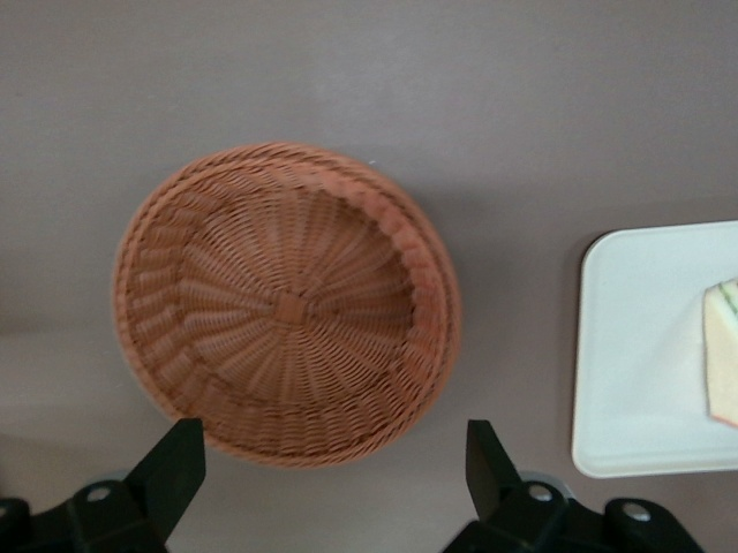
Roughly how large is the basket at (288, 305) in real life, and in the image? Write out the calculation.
Physical size ≈ 28.6 cm
Edge pixels: (114, 304), (459, 304)
Size in pixels = 459 - 114 = 345 px
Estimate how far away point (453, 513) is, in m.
0.502
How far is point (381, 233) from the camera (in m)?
0.390
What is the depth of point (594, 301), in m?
0.420
